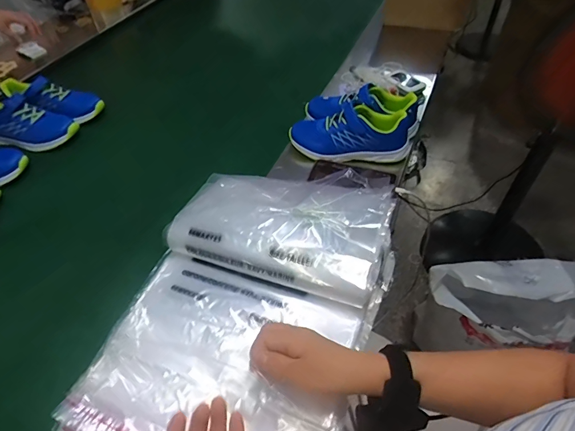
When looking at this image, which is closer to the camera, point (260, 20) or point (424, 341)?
point (424, 341)

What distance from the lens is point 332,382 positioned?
1.235ft

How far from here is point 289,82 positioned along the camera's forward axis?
4.760 feet

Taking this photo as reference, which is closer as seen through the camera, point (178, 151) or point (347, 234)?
point (347, 234)

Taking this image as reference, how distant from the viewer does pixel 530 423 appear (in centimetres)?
25.0

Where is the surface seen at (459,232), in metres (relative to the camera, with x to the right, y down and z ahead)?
(0.637, 0.064, 1.442)

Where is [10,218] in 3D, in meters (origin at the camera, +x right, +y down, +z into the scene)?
(-0.535, 0.005, 0.753)

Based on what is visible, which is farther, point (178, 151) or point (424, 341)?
point (424, 341)

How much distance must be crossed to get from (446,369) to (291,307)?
0.19 meters

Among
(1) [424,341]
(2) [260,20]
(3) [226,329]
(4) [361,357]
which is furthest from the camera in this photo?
(2) [260,20]

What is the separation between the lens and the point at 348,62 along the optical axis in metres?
1.00

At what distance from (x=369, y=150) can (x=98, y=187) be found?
54.6cm

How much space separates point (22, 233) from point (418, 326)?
3.363 ft

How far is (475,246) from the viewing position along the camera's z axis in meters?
1.41

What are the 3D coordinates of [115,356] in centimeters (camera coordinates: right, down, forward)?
(-20.6, 16.8, 46.7)

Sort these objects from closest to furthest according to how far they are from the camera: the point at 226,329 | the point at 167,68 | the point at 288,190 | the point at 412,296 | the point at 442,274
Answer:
1. the point at 226,329
2. the point at 288,190
3. the point at 442,274
4. the point at 412,296
5. the point at 167,68

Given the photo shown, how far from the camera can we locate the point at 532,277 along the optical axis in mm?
977

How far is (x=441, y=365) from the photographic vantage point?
0.38 m

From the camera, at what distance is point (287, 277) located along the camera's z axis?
0.50 meters

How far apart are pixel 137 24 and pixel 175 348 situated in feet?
4.89

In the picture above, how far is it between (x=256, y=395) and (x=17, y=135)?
2.610 feet

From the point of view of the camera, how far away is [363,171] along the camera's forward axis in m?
0.73

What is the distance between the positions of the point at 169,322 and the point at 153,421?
113 mm
